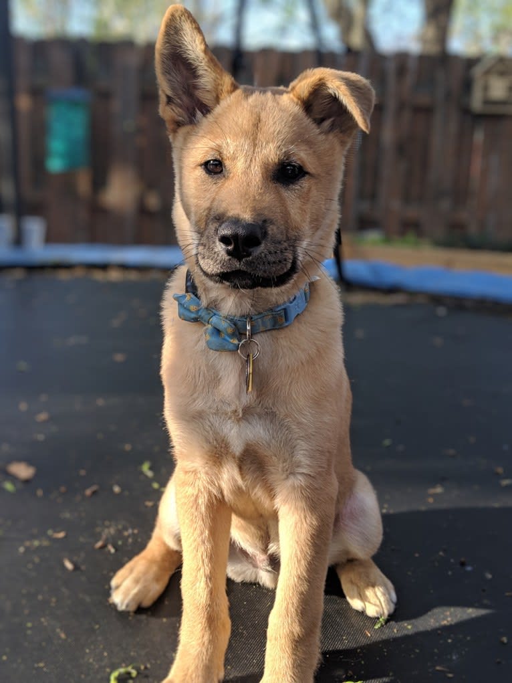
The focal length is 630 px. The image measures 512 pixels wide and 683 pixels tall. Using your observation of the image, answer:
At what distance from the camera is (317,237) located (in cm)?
177

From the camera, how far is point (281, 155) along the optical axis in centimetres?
166

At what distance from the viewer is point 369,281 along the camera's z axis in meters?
6.39

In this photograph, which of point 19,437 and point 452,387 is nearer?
point 19,437

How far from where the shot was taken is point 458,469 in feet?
9.20

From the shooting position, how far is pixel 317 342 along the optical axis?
172 centimetres

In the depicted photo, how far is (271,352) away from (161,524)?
729 mm

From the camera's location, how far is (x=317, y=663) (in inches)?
66.6

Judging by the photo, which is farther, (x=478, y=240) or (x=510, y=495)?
(x=478, y=240)

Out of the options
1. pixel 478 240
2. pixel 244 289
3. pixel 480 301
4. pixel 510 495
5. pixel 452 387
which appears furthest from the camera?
pixel 478 240

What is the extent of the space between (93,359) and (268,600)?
251 cm

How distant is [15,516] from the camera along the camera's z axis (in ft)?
7.80

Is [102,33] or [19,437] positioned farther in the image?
[102,33]

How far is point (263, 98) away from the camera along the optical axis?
5.68 ft

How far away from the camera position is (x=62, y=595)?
1.98 meters

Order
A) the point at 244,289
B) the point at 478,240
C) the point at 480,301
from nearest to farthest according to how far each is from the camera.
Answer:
the point at 244,289 → the point at 480,301 → the point at 478,240

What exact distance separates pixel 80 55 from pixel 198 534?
7458 millimetres

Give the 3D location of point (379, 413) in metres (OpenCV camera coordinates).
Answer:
(0.67, 0.39, 3.43)

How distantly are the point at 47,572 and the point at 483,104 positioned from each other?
7402 millimetres

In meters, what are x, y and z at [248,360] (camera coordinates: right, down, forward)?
(-0.02, 0.05, 1.67)

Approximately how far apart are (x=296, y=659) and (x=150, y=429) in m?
1.72

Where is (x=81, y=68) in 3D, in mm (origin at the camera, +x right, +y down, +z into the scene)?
(-2120, -3321, 7699)

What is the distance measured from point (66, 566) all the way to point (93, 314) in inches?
129
